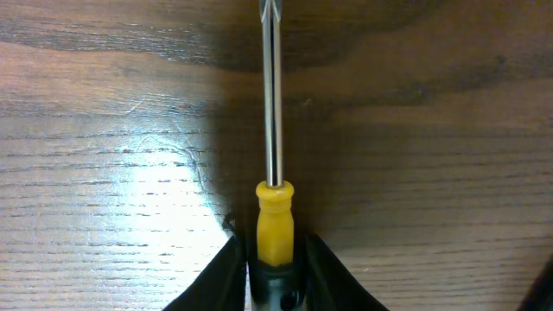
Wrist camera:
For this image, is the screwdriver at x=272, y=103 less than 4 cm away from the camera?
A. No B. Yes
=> A. No
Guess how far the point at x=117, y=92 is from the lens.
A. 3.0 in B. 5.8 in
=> A. 3.0 in
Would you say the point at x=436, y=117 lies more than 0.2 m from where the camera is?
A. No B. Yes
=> A. No
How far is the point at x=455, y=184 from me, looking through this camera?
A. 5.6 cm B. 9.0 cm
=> B. 9.0 cm
